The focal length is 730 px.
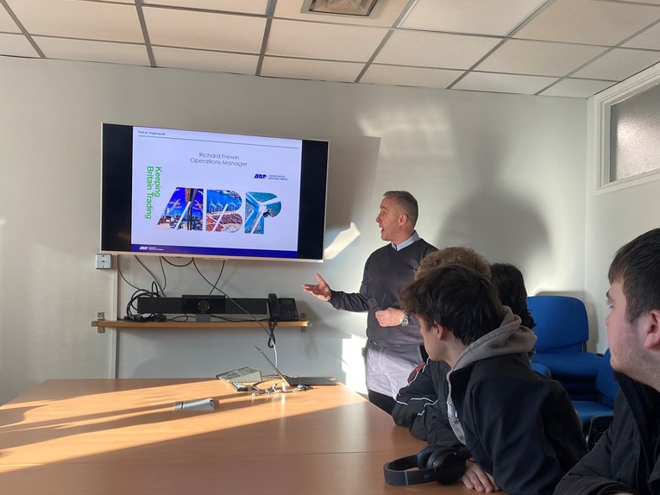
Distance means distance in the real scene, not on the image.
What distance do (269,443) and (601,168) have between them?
4.14 metres

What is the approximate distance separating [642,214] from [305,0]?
8.69 feet

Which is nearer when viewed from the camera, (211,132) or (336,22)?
(336,22)

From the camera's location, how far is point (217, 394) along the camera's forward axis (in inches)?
124

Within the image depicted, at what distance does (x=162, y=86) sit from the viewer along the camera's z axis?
5.20 meters

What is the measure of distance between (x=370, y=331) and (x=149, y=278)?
5.28 ft

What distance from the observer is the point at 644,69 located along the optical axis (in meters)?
4.81

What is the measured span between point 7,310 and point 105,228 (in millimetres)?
871

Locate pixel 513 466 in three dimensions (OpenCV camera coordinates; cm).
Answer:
(42, 50, 161)

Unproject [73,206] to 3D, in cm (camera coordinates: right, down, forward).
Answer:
(-171, -27, 511)

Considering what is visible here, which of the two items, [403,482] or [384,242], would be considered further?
[384,242]

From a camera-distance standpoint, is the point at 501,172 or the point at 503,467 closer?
the point at 503,467

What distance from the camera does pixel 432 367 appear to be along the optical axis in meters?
2.53

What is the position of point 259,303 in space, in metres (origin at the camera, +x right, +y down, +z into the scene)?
(-0.49, 0.39, 5.15)

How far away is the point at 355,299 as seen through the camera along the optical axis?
480 cm

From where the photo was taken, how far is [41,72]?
5.11 m

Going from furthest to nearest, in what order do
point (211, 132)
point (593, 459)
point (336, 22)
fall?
point (211, 132), point (336, 22), point (593, 459)

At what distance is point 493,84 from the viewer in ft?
17.3

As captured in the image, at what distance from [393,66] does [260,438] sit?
3.32m

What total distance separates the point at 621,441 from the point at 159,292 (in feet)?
13.7

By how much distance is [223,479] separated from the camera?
5.82 ft

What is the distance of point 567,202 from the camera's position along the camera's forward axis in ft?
18.2

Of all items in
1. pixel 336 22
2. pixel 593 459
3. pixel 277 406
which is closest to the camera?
pixel 593 459
